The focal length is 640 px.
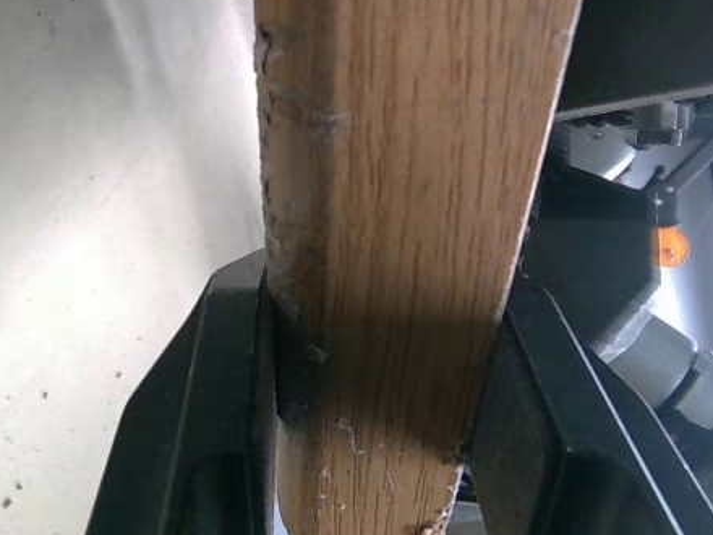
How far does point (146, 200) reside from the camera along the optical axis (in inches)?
8.98

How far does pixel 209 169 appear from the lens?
0.279 m

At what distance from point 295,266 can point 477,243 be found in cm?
1.9

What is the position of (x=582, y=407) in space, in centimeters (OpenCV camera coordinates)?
(2.2, 1.4, 6.4)

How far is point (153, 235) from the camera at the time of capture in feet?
0.758

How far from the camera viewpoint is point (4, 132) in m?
0.160

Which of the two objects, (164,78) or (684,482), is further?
(164,78)

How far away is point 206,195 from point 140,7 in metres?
0.083

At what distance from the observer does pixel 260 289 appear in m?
0.079

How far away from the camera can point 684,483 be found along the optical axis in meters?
0.064

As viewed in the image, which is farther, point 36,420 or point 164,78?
point 164,78

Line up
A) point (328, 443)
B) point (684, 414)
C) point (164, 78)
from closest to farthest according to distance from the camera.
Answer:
1. point (328, 443)
2. point (164, 78)
3. point (684, 414)

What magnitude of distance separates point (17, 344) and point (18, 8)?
9.1 centimetres

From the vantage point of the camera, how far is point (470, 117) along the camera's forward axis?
5.8 cm

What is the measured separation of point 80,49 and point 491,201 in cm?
17.5

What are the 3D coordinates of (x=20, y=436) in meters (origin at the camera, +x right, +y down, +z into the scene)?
(-0.089, 0.045, 0.163)

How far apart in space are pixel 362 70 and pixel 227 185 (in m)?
0.250

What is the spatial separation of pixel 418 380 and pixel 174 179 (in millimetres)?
194

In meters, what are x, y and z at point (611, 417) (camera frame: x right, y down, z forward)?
(0.025, 0.015, 0.065)

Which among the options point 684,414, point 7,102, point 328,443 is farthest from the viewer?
point 684,414

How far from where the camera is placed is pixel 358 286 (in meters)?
0.067

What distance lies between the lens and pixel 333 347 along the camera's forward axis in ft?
0.239
